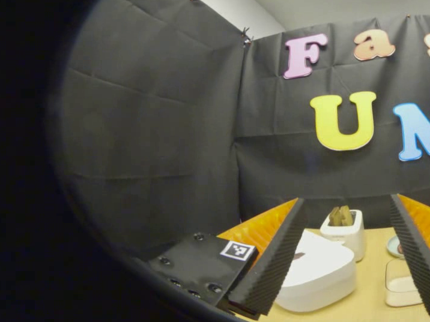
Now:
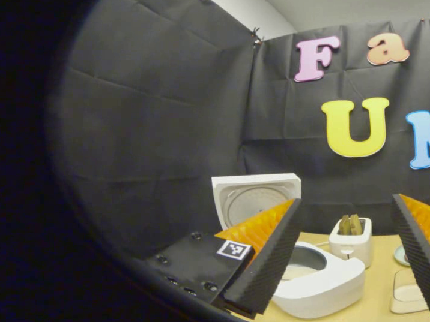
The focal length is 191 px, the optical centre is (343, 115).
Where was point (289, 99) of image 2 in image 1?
[278, 95]
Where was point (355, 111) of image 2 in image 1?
[343, 105]
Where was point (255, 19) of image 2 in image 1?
[245, 19]
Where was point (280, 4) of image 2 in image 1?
[269, 4]
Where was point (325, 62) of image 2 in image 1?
[313, 59]
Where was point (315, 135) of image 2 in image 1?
[305, 130]
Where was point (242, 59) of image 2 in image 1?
[233, 58]
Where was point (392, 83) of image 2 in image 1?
[379, 77]
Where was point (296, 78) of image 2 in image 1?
[286, 75]
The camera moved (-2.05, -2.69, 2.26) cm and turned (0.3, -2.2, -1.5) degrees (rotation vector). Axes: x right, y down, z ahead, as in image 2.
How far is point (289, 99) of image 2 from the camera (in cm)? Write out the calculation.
Match in image 1: (278, 95)
Lens distortion: too large to triangulate
Depth by eye ≈ 110.5 cm
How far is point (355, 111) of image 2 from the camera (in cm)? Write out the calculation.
Match in image 1: (343, 105)
Lens distortion: small
Corrected for the turn = (343, 105) rotated by (-0.3, 2.2, 1.5) degrees = (351, 106)
Disparity in y = 106 - 111 = -5 px, too small to triangulate
Depth by eye ≈ 98.3 cm
